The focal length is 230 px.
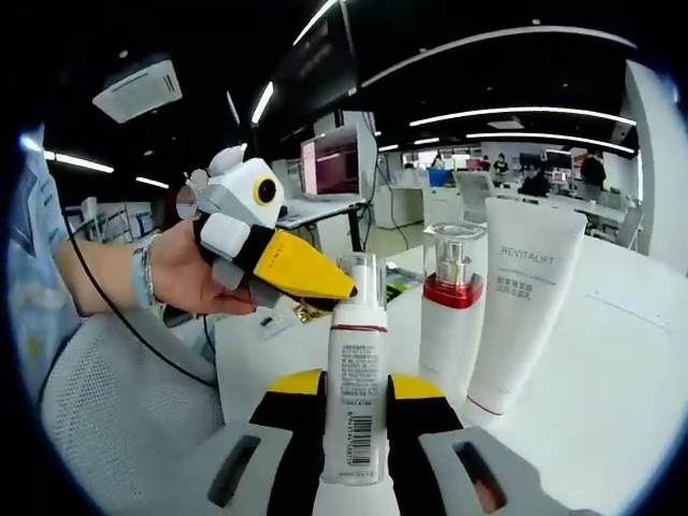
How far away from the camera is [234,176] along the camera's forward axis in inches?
6.01

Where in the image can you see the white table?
(603, 409)

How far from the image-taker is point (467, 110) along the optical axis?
3.369 metres

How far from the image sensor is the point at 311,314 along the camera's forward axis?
368 mm

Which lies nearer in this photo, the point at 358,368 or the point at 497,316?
the point at 358,368

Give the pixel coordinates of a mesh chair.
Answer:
(118,419)

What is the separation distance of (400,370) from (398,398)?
0.550 ft

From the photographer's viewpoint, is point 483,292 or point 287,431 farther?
point 483,292

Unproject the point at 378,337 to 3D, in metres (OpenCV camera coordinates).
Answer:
(0.010, 0.032, 0.102)

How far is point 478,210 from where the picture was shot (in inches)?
70.52

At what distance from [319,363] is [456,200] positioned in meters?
2.625

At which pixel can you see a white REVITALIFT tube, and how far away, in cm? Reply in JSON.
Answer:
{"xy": [527, 302], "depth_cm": 10.0}

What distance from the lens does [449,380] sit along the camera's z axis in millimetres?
164

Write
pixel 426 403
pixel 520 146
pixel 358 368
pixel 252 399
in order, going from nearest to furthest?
pixel 426 403 → pixel 358 368 → pixel 252 399 → pixel 520 146

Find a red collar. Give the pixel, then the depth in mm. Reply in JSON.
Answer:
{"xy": [453, 292], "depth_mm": 138}

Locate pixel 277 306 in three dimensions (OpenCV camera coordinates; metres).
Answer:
(-0.150, 0.071, 0.402)

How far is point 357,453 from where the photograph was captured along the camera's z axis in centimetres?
7.5

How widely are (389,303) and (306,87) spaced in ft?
2.315

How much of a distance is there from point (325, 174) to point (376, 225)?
9.471 ft

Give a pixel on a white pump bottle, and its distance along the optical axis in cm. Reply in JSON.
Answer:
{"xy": [355, 376], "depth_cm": 9.5}

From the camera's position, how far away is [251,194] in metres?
0.169

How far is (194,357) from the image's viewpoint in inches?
9.11
